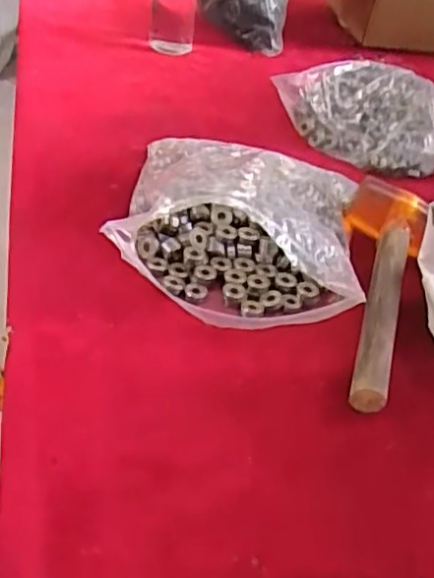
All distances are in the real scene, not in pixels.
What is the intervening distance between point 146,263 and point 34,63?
446mm

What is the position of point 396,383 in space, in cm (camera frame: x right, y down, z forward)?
(15.4, 8.3, 54.2)

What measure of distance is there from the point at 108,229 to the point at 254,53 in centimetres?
60.5

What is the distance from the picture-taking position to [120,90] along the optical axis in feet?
3.008

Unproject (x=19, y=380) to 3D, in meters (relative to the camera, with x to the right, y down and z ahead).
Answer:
(-0.156, 0.073, 0.493)

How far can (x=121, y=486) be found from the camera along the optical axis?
0.429 meters

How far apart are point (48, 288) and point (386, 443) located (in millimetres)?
321

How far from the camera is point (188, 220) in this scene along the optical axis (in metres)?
0.645

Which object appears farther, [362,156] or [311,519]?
[362,156]

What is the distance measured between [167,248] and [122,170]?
17.9 centimetres

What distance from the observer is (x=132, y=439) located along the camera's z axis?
45.8cm

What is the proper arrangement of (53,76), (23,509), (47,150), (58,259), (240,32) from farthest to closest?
(240,32)
(53,76)
(47,150)
(58,259)
(23,509)

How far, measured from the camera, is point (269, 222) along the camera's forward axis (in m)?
0.539

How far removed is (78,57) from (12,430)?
26.74 inches

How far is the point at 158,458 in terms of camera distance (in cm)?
45.0

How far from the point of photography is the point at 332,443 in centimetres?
48.7

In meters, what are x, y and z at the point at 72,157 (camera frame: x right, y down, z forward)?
(-0.170, -0.151, 0.765)

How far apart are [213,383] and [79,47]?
67.9 cm

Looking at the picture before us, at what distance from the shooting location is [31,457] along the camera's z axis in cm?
43.5

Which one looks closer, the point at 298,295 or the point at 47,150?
the point at 298,295

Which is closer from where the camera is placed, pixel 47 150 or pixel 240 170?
pixel 240 170

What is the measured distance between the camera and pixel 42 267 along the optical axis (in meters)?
0.590

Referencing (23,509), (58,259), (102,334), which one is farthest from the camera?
(58,259)
